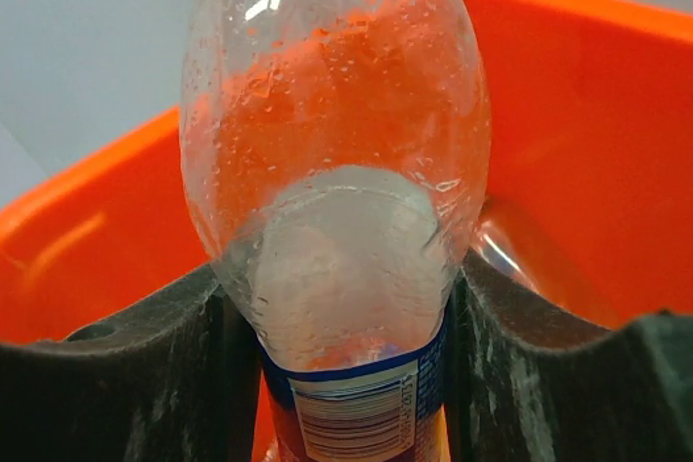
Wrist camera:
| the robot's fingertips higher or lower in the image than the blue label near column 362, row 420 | Higher. |
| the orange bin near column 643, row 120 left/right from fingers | 13 cm to the right. |
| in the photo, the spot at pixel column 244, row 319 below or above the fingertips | Below. |
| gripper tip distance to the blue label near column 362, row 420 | 6 cm. |
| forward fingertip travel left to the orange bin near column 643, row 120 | 9 cm. |
